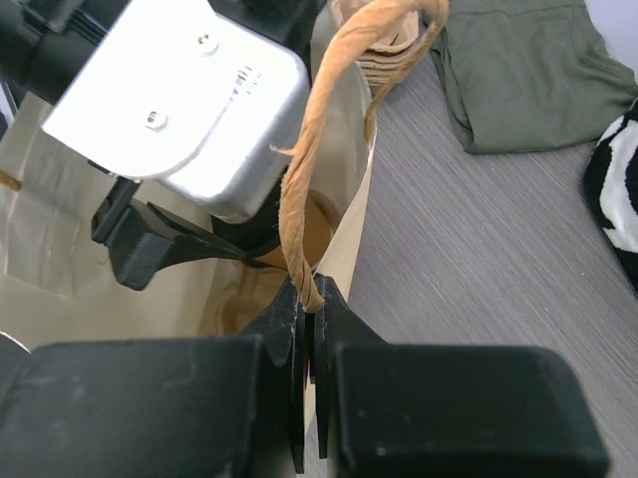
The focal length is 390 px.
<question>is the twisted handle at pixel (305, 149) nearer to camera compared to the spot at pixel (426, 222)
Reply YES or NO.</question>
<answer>YES.</answer>
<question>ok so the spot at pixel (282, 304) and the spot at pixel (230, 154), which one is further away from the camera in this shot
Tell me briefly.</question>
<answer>The spot at pixel (282, 304), it's more distant.</answer>
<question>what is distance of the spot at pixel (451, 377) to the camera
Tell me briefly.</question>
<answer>0.033 m, roughly.</answer>
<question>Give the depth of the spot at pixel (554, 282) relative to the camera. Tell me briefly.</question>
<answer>Estimated at 0.423 m.</answer>
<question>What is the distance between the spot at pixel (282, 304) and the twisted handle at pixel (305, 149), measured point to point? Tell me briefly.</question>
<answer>The distance is about 0.052 m.</answer>
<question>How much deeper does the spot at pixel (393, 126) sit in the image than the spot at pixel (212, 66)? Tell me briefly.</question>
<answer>By about 0.412 m.</answer>
